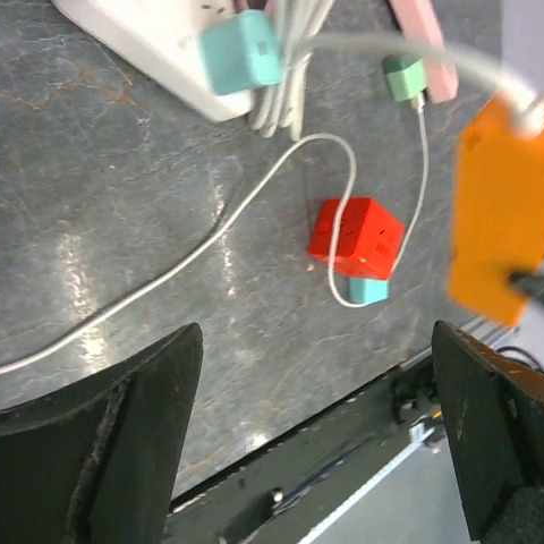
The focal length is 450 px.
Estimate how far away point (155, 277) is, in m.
0.318
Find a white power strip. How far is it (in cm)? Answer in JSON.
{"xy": [153, 34], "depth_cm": 25.8}
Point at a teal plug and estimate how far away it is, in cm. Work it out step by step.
Position in the image: (239, 50)
Opposite edges: (203, 59), (278, 43)
Apparent size = sqrt((278 - 203)**2 + (59 - 43)**2) = 77 px
Physical size ~ 5.0 cm
Depth = focal length * physical size / apparent size = 450 * 5.0 / 77 = 29.2 cm
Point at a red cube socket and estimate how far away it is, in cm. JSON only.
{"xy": [371, 235], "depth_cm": 39.7}
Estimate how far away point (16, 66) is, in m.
0.247
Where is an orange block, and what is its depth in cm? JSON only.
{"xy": [516, 184], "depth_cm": 18.8}
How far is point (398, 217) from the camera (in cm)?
53.0
